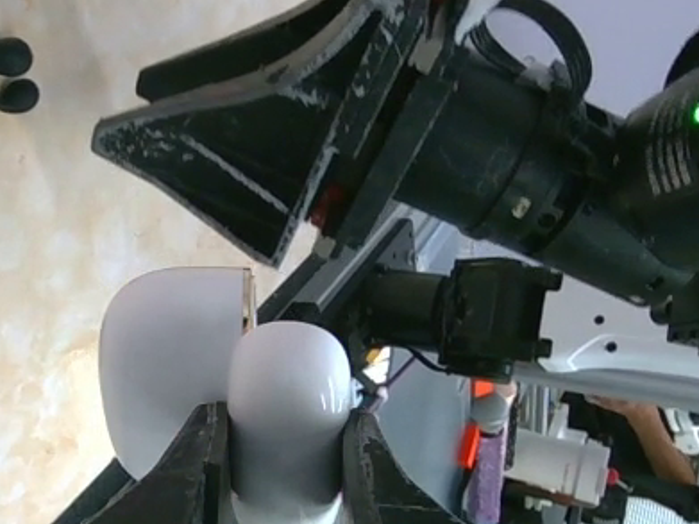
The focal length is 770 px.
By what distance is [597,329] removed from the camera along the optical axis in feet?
1.73

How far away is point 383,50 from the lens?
223 mm

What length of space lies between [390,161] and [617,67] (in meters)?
0.61

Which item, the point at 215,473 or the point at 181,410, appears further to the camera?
the point at 181,410

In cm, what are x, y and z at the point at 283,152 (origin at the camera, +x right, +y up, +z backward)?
(-2.3, 3.6, -26.1)

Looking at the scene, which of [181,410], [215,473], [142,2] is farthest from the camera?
[142,2]

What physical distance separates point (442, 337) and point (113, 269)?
0.982 ft

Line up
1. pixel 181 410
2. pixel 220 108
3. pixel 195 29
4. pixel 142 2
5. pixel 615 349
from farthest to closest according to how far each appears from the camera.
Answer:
pixel 615 349 → pixel 195 29 → pixel 142 2 → pixel 220 108 → pixel 181 410

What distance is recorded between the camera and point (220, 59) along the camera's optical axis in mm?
290

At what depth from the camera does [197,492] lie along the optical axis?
9.7cm

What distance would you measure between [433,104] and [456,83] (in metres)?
0.02

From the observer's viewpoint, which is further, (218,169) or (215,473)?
(218,169)

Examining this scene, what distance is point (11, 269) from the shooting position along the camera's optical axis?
29.1 centimetres

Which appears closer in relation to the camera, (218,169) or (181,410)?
(181,410)

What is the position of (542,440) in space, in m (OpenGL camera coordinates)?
(0.295, -0.277, -1.200)

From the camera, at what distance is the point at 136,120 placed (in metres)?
0.27

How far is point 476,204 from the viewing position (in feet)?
0.87

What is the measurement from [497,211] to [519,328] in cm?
29.4

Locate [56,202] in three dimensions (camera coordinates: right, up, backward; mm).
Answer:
(-120, 24, -310)

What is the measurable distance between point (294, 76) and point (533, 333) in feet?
1.15

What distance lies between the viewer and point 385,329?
60.7 centimetres

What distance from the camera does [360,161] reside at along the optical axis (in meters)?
0.26

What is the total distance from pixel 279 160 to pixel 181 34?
0.491 ft
